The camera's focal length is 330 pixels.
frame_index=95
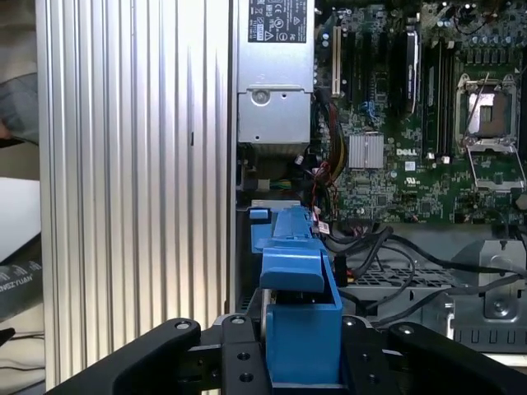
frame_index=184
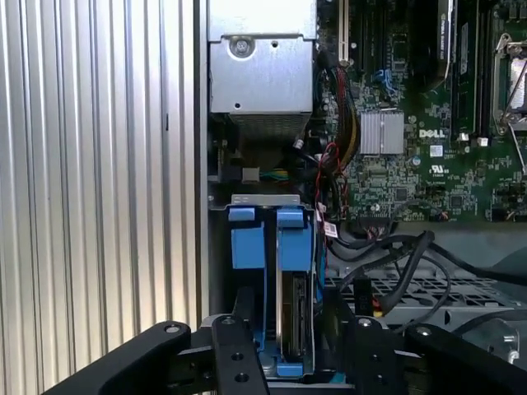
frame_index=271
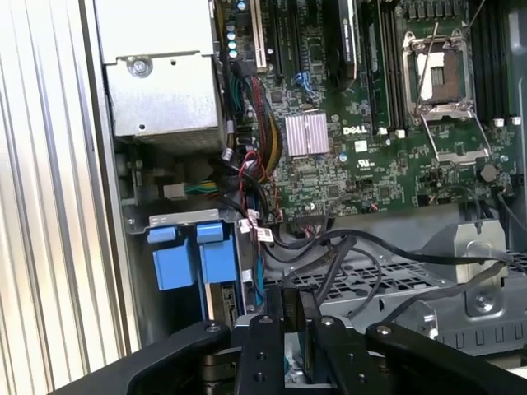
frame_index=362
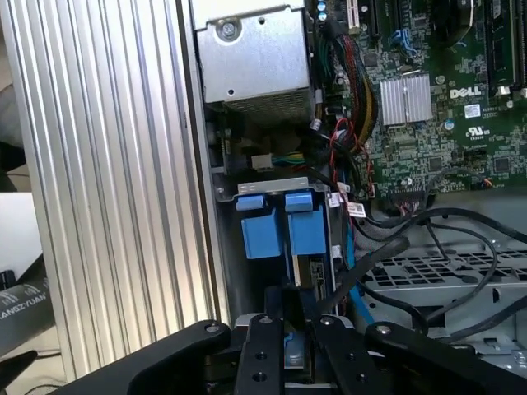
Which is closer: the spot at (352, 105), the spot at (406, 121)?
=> The spot at (352, 105).
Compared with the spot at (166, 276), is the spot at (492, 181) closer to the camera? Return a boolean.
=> True
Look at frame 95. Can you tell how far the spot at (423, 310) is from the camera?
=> 34 centimetres.
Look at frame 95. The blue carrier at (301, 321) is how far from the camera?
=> 10 centimetres.
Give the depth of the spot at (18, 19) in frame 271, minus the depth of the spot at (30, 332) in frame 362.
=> -8 centimetres.
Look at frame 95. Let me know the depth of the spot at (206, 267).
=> 46 centimetres.
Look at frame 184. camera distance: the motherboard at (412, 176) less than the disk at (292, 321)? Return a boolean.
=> False
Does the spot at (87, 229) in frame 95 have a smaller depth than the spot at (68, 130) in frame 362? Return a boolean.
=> False
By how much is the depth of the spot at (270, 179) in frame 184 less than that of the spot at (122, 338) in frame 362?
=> 12 centimetres.
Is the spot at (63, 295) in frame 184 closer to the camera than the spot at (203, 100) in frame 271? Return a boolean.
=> False
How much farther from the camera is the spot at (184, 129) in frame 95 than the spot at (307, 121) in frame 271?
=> 11 centimetres.
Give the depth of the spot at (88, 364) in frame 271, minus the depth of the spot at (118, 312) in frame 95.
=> -10 centimetres.
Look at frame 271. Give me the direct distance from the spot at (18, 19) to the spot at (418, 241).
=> 50 centimetres.
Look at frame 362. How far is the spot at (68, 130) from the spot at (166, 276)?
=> 22 centimetres.
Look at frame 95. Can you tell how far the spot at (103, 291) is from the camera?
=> 46 centimetres.
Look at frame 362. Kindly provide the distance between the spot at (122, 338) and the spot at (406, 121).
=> 41 centimetres.
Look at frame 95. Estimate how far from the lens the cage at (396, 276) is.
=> 39 centimetres.
